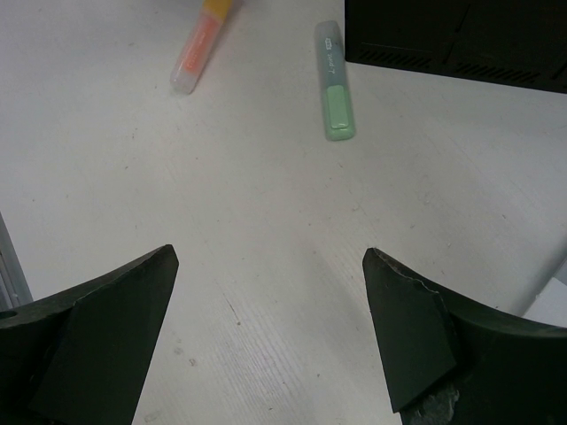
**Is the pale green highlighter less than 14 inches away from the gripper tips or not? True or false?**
true

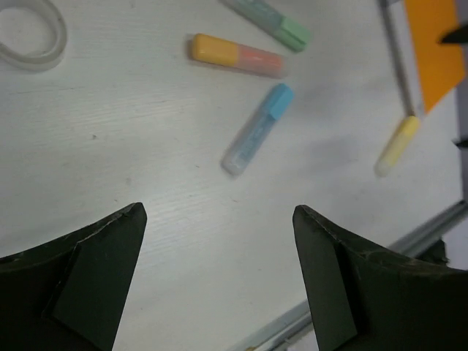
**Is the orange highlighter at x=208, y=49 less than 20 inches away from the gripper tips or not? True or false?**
true

